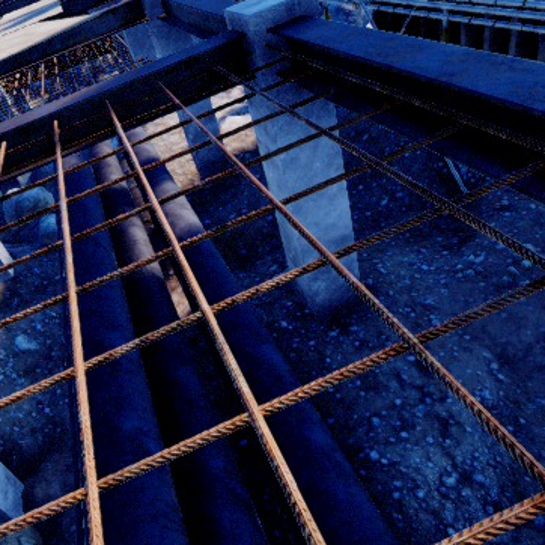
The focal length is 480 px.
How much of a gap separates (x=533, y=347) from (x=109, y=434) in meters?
4.09

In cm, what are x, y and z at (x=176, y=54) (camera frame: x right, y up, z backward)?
(-83, 185, -395)

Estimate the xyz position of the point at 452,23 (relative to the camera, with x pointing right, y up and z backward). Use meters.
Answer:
(2.90, 4.15, -8.39)

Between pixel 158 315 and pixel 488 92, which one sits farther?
pixel 158 315

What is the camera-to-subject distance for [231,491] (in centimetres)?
392

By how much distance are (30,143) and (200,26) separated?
348 cm

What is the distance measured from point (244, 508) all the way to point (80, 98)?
352 centimetres

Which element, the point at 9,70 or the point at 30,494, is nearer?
the point at 30,494

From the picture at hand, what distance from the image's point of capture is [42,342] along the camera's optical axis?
8.69 meters

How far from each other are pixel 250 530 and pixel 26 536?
3.82m

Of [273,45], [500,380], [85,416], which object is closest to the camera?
[85,416]

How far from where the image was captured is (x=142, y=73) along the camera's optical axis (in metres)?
3.79

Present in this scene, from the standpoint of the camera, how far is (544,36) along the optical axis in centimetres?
695

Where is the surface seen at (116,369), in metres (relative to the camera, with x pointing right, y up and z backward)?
(-1.41, -0.86, -4.16)

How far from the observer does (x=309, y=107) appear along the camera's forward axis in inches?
172

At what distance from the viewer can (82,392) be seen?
4.70 ft

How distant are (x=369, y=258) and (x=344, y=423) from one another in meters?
2.62

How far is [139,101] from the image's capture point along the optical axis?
379cm

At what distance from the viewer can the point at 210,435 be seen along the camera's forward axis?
1291 millimetres

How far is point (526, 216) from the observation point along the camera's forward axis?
20.3ft

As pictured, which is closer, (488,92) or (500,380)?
(488,92)

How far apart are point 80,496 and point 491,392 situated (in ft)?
14.7

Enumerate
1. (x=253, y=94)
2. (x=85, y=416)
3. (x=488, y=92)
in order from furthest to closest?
(x=253, y=94) → (x=488, y=92) → (x=85, y=416)
